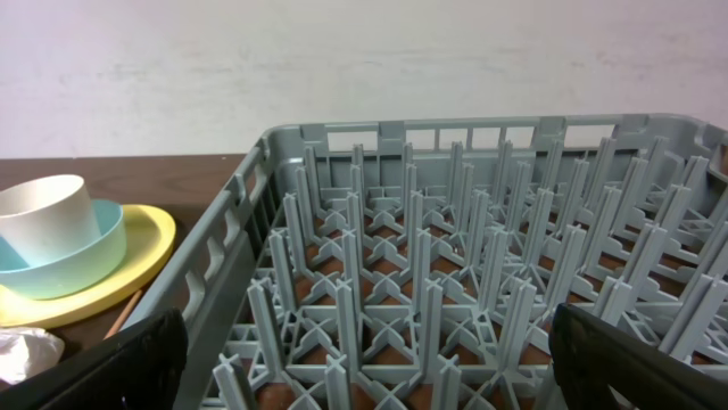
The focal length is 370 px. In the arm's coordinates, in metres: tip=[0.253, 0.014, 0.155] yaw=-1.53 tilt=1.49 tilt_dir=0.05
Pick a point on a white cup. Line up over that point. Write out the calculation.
White cup: at (49, 226)
Spot straight below the gripper: below the image
Error right in the image ≈ -0.278 m
Error up in the image ≈ 0.198 m
Image right, in the arm's axes = (cos(yaw), sin(yaw)) = (cos(-1.53), sin(-1.53)) = (0.041, -0.999)
Image up, in the arm's axes = (-sin(yaw), cos(yaw)) = (0.999, 0.041)
Move = error right · image right + error up · image up = -0.278 · (0.041, -0.999) + 0.198 · (0.999, 0.041) = (0.186, 0.286) m
New position = tip + move = (0.253, 0.014) + (0.186, 0.286) = (0.439, 0.300) m
Distance to move = √(0.186² + 0.286²) = 0.341 m
Lined up before moving (within 0.02 m)? 0.341 ≥ 0.02, so no
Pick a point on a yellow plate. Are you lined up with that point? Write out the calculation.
Yellow plate: at (150, 227)
Spot straight below the gripper: below the image
Error right in the image ≈ -0.256 m
Error up in the image ≈ 0.288 m
Image right, in the arm's axes = (cos(yaw), sin(yaw)) = (cos(-1.53), sin(-1.53)) = (0.041, -0.999)
Image up, in the arm's axes = (-sin(yaw), cos(yaw)) = (0.999, 0.041)
Move = error right · image right + error up · image up = -0.256 · (0.041, -0.999) + 0.288 · (0.999, 0.041) = (0.277, 0.268) m
New position = tip + move = (0.253, 0.014) + (0.277, 0.268) = (0.530, 0.282) m
Distance to move = √(0.277² + 0.268²) = 0.385 m
Lined up (within 0.02 m)? 0.385 ≥ 0.02, so no
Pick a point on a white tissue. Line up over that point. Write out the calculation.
White tissue: at (31, 349)
Spot straight below the gripper: below the image
Error right in the image ≈ -0.240 m
Error up in the image ≈ 0.104 m
Image right, in the arm's axes = (cos(yaw), sin(yaw)) = (cos(-1.53), sin(-1.53)) = (0.041, -0.999)
Image up, in the arm's axes = (-sin(yaw), cos(yaw)) = (0.999, 0.041)
Move = error right · image right + error up · image up = -0.240 · (0.041, -0.999) + 0.104 · (0.999, 0.041) = (0.094, 0.244) m
New position = tip + move = (0.253, 0.014) + (0.094, 0.244) = (0.347, 0.258) m
Distance to move = √(0.094² + 0.244²) = 0.261 m
Lined up before moving (within 0.02 m)? 0.261 ≥ 0.02, so no
